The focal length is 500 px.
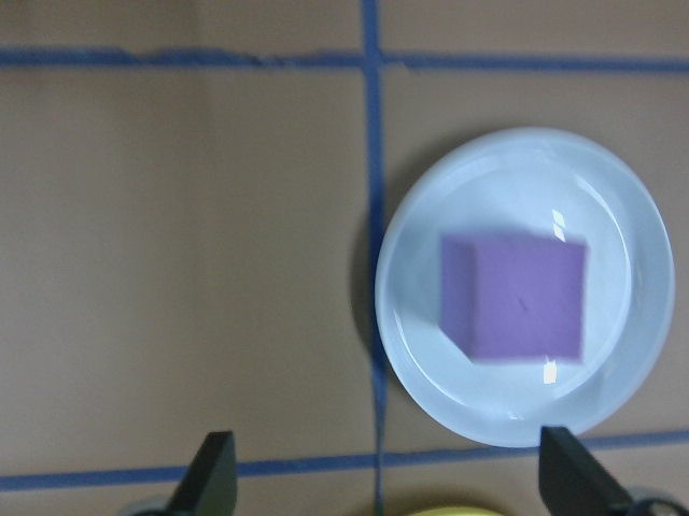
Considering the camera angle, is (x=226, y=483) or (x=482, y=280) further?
(x=482, y=280)

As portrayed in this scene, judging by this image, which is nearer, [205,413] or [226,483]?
[226,483]

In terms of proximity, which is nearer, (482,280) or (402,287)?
(482,280)

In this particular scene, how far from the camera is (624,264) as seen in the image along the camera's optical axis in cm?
32.2

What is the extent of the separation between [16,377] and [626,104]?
1.352 ft

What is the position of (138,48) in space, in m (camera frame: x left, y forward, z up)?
(0.118, 0.278, 0.117)

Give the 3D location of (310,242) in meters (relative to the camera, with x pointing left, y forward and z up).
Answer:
(0.023, 0.305, 0.009)

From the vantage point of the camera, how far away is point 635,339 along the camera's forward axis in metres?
0.328

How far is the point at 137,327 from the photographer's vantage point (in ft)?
1.000

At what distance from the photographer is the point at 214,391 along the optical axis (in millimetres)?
314

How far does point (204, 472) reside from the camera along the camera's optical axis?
121 millimetres

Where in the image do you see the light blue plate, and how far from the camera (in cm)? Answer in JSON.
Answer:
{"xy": [415, 355], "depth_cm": 31.6}

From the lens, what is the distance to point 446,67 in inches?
11.64

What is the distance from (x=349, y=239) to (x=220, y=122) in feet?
0.336

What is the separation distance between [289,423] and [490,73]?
0.823 ft

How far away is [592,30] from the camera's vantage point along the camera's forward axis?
0.303m

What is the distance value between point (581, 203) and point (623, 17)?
11.6 centimetres

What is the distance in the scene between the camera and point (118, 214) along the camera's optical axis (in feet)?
0.962
